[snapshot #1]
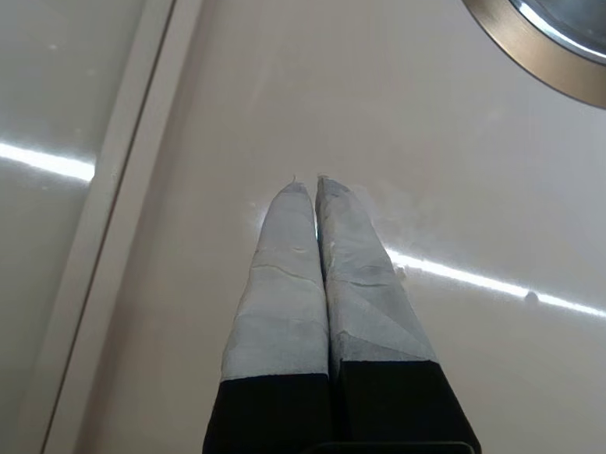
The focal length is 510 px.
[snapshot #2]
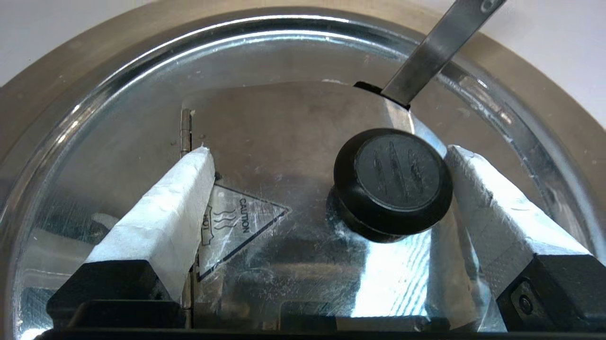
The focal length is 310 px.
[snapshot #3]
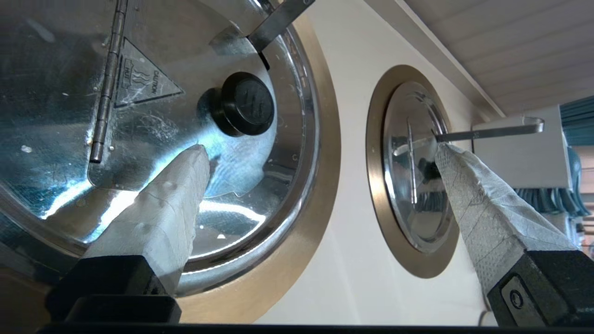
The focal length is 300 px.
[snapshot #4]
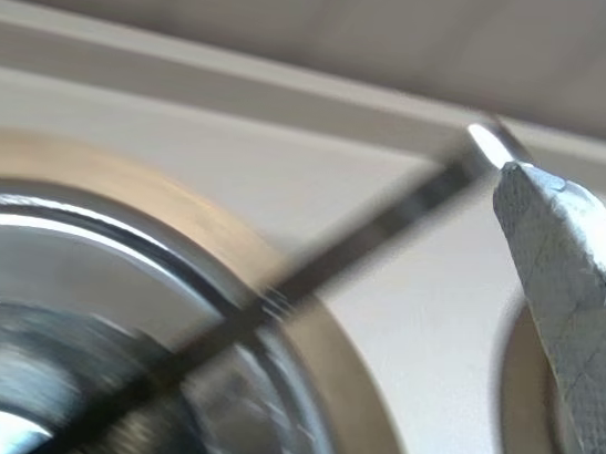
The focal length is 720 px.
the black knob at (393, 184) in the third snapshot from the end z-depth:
0.107 m
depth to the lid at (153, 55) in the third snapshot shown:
0.182 m
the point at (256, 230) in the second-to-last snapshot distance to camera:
0.216 m
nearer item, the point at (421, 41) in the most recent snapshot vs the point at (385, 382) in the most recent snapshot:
the point at (385, 382) in the most recent snapshot
